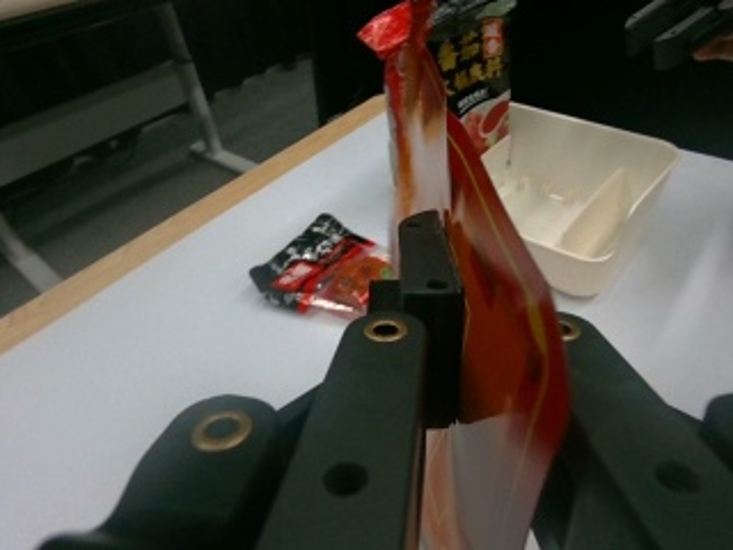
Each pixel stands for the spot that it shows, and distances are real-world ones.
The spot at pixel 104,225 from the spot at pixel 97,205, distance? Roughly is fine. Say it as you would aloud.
Sixteen centimetres
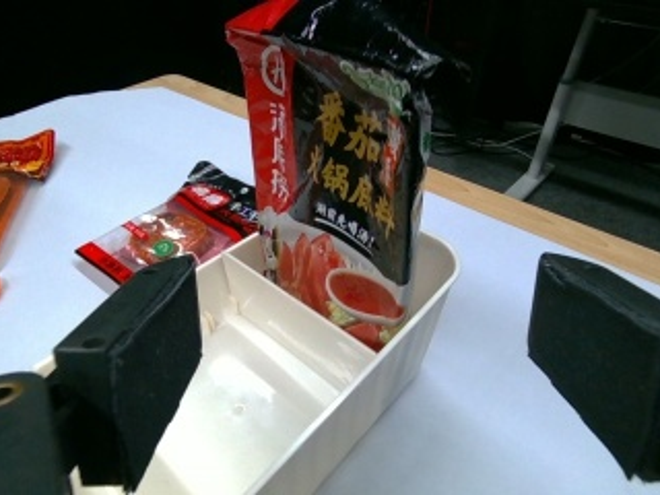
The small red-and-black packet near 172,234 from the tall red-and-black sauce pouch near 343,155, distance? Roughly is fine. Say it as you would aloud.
Twenty centimetres
